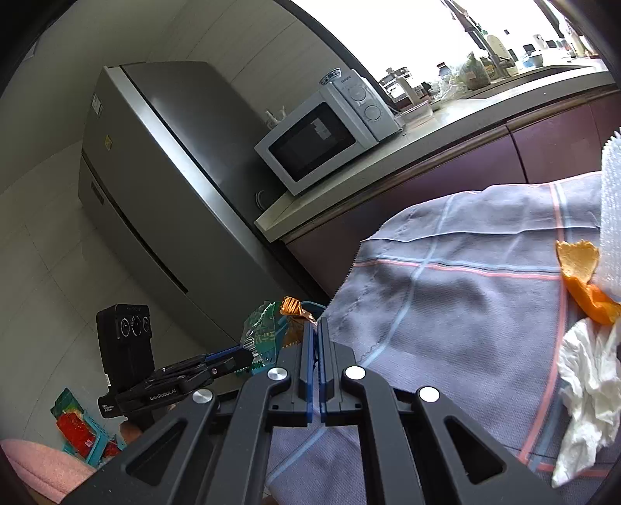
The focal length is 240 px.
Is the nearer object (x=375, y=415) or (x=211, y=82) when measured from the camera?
(x=375, y=415)

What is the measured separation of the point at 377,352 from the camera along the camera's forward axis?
8.48 inches

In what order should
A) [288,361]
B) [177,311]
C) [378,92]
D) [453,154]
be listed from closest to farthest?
[288,361] < [453,154] < [378,92] < [177,311]

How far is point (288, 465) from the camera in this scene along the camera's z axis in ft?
0.55

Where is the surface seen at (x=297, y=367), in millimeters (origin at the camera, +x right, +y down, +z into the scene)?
(-6, 39, 89)

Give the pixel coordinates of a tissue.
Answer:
[585, 392]

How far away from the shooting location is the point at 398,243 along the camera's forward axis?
323 mm

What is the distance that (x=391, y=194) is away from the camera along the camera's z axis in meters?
0.54

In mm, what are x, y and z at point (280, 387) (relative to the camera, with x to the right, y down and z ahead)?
(-11, 41, 75)

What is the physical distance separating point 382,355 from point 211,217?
62.2 cm

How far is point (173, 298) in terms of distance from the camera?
1074 mm

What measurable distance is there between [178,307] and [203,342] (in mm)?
312

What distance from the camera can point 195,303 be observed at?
1016 mm

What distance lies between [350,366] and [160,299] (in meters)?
1.39

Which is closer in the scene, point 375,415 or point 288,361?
point 375,415

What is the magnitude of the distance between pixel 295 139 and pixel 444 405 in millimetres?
824

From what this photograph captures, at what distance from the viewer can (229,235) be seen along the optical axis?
67.8 cm

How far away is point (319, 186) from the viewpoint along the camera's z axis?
75.0 centimetres
